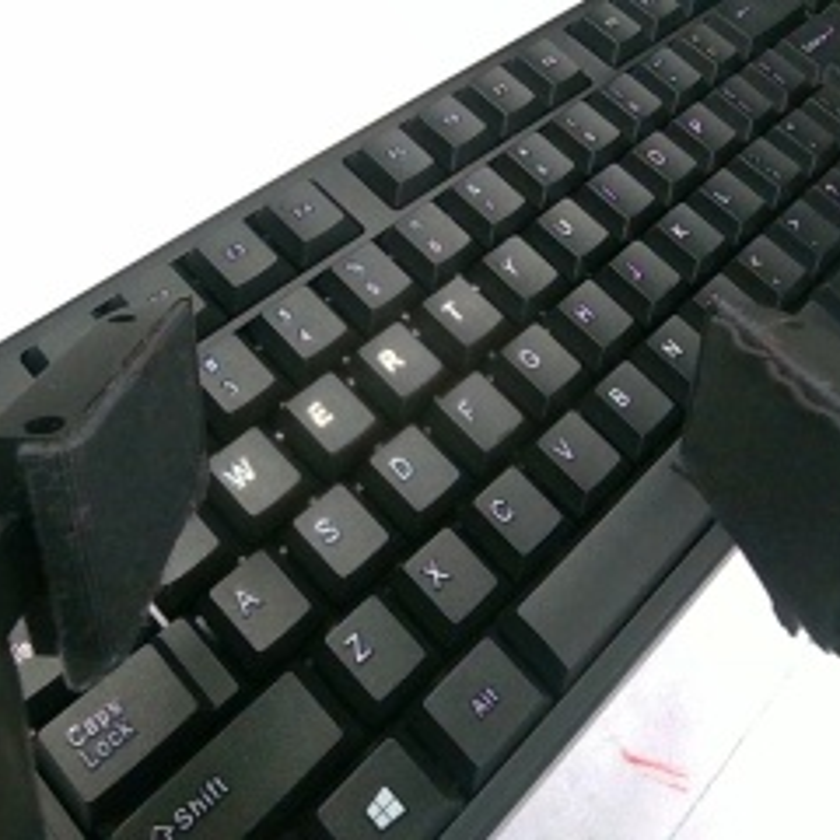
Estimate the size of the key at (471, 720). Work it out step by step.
Physical span ~ 2.0 cm
Opposite edges: (438, 754), (520, 672)
Apparent span = sqrt((520 - 438)**2 + (754 - 672)**2) = 116 px
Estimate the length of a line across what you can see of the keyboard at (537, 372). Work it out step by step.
Physical span ~ 12.9 cm
Opposite edges: (388, 121), (677, 608)
Apparent span = sqrt((677 - 388)**2 + (608 - 121)**2) = 566 px
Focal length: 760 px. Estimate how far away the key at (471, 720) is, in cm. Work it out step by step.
Distance = focal length * physical span / apparent span = 760 * 2.0 / 116 = 13.1 cm
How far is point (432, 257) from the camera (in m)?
0.167
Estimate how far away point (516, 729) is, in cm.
13.0
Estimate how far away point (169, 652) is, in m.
0.126
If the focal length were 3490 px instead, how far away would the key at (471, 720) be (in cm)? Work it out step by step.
Distance = focal length * physical span / apparent span = 3490 * 2.0 / 116 = 60.2 cm
